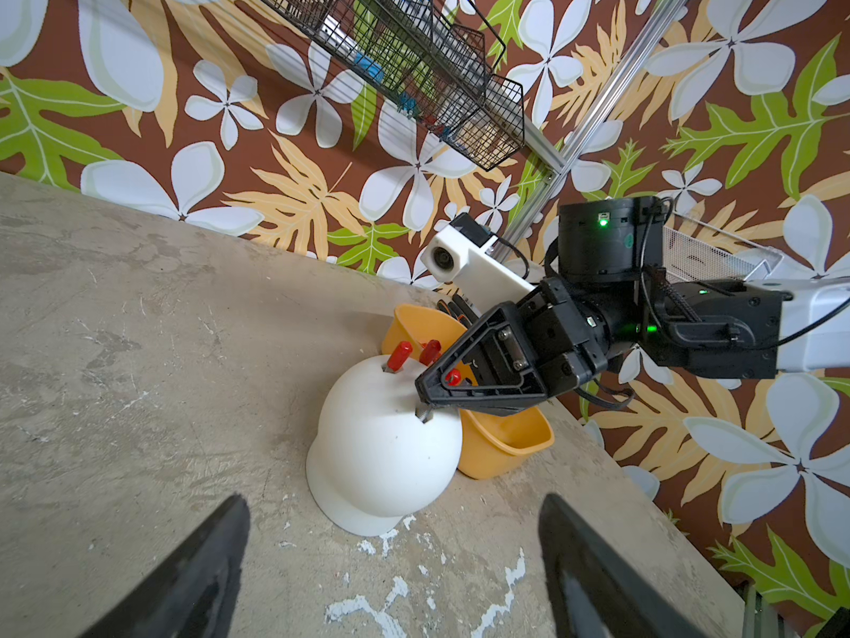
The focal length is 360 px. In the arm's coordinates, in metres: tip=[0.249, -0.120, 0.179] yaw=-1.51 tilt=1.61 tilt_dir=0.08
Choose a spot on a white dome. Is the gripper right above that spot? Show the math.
White dome: at (377, 458)
Spot straight below the gripper: below the picture
Gap right in the picture ≈ 0.038 m
Gap up in the picture ≈ 0.117 m
Picture right, in the arm's axes = (cos(yaw), sin(yaw)) = (cos(-1.51), sin(-1.51)) = (0.061, -0.998)
Picture up, in the arm's axes = (-sin(yaw), cos(yaw)) = (0.998, 0.061)
Move = gap right · picture right + gap up · picture up = 0.038 · (0.061, -0.998) + 0.117 · (0.998, 0.061) = (0.119, -0.031) m
New position = tip + move = (0.249, -0.120) + (0.119, -0.031) = (0.368, -0.151) m
Distance to move = √(0.119² + (-0.031)²) = 0.123 m
Lined up (within 0.02 m)? 0.123 ≥ 0.02, so no
